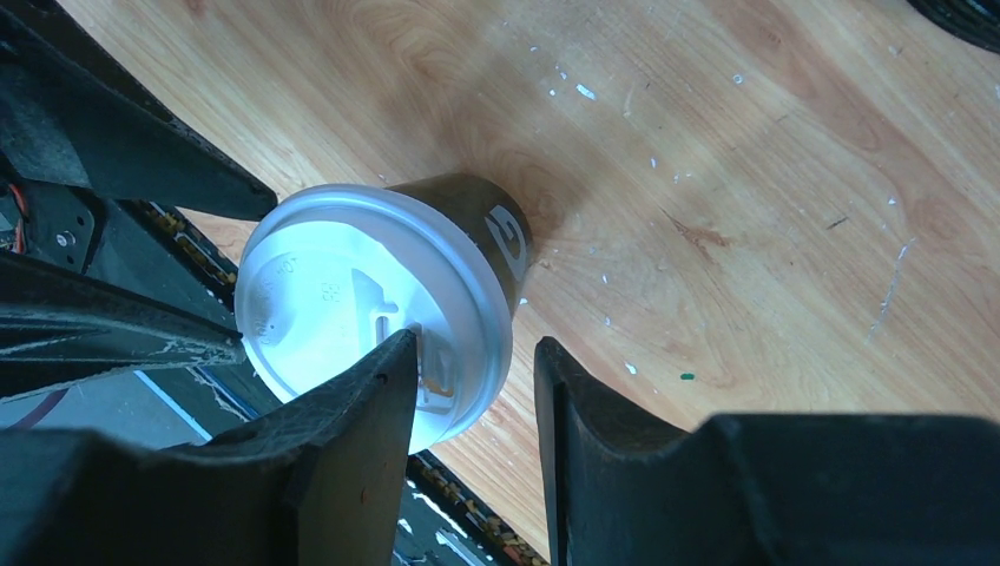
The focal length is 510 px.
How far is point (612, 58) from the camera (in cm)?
19.0
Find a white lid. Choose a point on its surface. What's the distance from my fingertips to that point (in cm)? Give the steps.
Where the fingertips would meet: pixel (474, 341), depth ≈ 14.9 cm
White lid: pixel (362, 268), depth ≈ 13.8 cm
Ahead = object depth - fingertip depth = 13.8 - 14.9 = -1.1 cm
Right of the fingertips ≈ -3.0 cm
Down from the fingertips ≈ -2.1 cm
Straight-line distance = √(ahead² + right² + down²) = √((-1.1)² + (-3.0)² + (-2.1)²) = 3.8 cm
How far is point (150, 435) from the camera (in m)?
0.416
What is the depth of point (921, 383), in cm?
19.6
